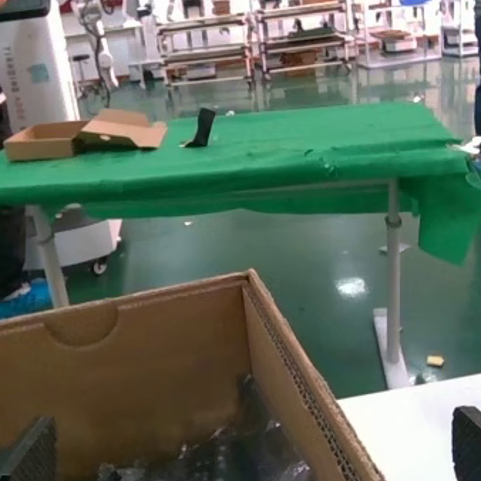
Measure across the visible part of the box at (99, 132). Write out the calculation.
True size ≈ 43.4 cm
Endpoints: (5, 141), (165, 126)
Size in pixels = √((165 − 5)² + (141 − 126)²) = 161 px
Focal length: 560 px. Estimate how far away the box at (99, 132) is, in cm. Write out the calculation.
Distance = focal length × true size / size in pixels = 560 × 43.4 / 161 = 151.0 cm
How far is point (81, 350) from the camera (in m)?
0.374
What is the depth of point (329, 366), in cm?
158.2
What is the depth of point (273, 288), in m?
2.026
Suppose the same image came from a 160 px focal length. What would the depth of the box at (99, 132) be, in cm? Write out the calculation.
Distance = focal length × true size / size in pixels = 160 × 43.4 / 161 = 43.1 cm
